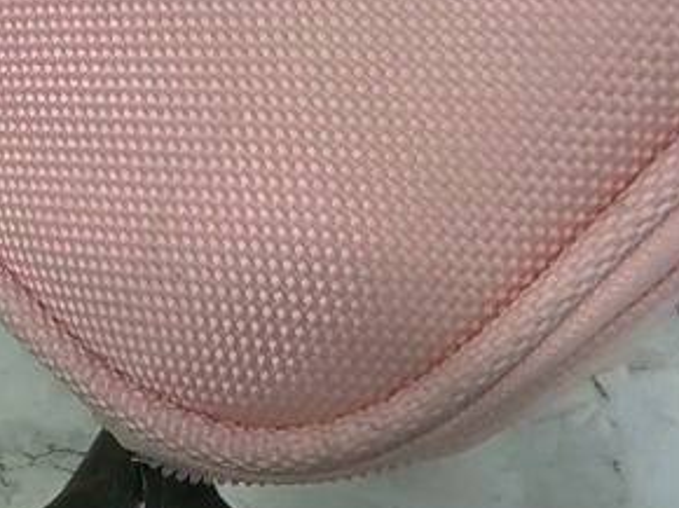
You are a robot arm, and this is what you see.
distance from camera to pixel <347, 200> in millimetres? A rough figure will do.
107
depth from camera for pixel <495, 132>
[millimetres] A rough figure will do.
106
dist pixel <495, 132> to pixel <347, 200> in millimetres? A rough figure will do.
18
Distance of pixel <403, 303> from the lens in millimetres? A rough figure will do.
106
Can you tell how far pixel <106, 73> is from the camera in millimetres? A rough figure will do.
108
Please report the distance between the lens and pixel <239, 293>. [millimetres] A rough figure will do.
108
